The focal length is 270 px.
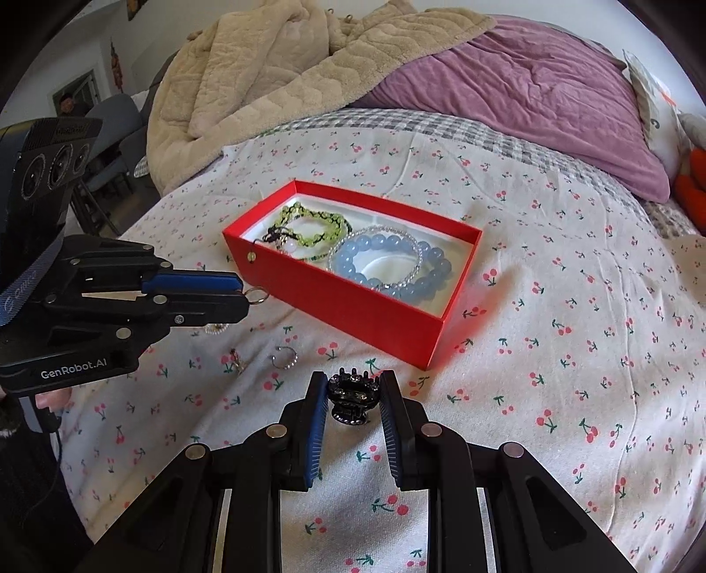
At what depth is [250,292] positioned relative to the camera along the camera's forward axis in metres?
0.227

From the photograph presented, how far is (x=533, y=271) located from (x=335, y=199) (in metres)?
0.189

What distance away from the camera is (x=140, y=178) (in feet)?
2.641

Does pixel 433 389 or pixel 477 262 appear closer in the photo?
pixel 433 389

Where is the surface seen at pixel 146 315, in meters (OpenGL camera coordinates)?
(-0.089, -0.002, -0.092)

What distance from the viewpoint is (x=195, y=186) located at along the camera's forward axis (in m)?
0.433

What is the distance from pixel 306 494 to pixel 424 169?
363mm

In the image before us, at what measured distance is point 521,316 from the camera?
0.585 feet

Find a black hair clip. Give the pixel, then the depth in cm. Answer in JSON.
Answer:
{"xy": [353, 397], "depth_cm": 11.5}

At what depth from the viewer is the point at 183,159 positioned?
1.631 feet

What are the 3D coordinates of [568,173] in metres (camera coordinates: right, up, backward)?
(0.325, 0.208, -0.274)

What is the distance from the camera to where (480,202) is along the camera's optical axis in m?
0.277

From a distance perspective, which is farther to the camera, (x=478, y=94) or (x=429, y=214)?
(x=478, y=94)

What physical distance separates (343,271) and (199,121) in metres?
0.718

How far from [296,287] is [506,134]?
0.533 metres

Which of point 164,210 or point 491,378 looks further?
point 164,210

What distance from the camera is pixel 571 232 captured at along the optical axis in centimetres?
23.4

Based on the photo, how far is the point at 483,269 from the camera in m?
0.214
